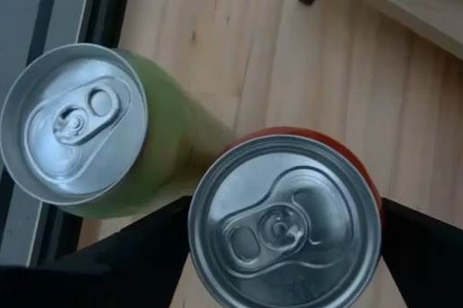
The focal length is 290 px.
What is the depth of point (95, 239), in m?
0.217
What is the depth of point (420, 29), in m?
0.167
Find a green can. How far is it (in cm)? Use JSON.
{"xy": [108, 134], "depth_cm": 8.8}
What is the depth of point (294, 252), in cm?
8.0
